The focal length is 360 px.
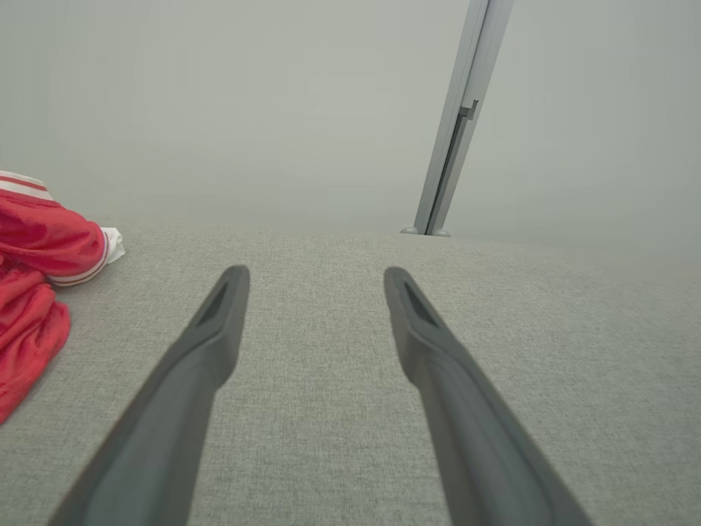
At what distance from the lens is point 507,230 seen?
80.0cm

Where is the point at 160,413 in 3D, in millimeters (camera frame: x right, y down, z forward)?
(-33, 27, 61)

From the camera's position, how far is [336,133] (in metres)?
0.67

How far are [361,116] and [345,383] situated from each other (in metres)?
0.54

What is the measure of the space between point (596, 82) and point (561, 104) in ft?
0.21

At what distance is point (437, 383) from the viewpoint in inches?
2.79

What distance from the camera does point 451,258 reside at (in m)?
0.41

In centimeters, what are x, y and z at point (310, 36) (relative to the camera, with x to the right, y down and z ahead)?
(-6.6, -37.9, 57.8)

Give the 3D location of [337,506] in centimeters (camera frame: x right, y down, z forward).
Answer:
(-0.6, 12.0, 17.8)

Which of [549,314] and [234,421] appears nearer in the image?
[234,421]

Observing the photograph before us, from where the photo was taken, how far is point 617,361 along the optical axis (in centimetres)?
28.8

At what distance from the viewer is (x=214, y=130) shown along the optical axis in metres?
0.64

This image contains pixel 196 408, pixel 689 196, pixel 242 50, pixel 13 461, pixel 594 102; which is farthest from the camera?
pixel 689 196

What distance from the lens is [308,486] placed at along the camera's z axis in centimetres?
18.3

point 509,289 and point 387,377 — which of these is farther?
point 509,289

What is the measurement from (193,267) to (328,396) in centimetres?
18.6

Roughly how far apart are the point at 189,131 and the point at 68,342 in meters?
0.52

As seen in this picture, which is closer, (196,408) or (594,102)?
(196,408)

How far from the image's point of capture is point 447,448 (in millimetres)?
65

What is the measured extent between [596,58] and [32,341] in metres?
0.86

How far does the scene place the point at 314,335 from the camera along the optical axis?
26.8cm

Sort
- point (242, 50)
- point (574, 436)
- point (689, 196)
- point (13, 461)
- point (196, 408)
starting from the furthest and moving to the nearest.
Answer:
1. point (689, 196)
2. point (242, 50)
3. point (574, 436)
4. point (13, 461)
5. point (196, 408)

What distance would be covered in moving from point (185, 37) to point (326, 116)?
268mm
